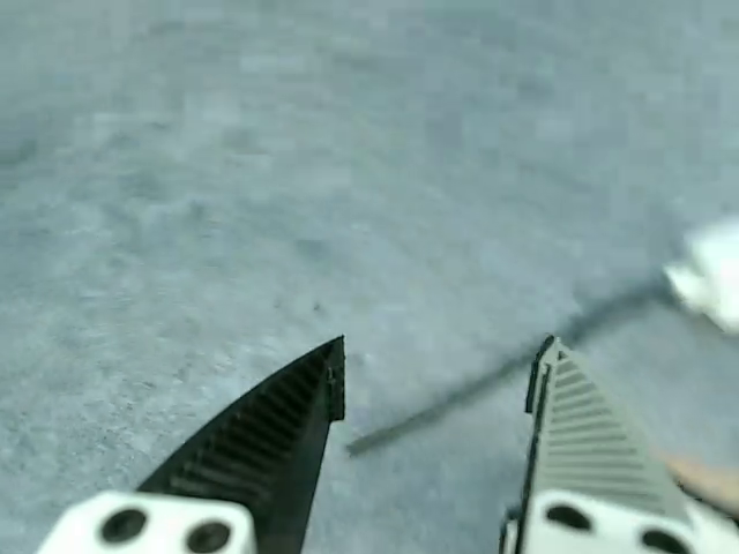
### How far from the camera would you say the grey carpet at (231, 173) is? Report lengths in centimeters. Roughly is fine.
18 cm

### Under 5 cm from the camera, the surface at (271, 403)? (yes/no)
no

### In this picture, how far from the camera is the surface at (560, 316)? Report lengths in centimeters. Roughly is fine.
20 cm

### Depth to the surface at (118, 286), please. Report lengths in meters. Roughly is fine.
0.19 m

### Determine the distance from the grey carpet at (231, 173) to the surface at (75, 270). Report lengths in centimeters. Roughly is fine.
7 cm

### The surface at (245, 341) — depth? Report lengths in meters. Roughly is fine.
0.20 m

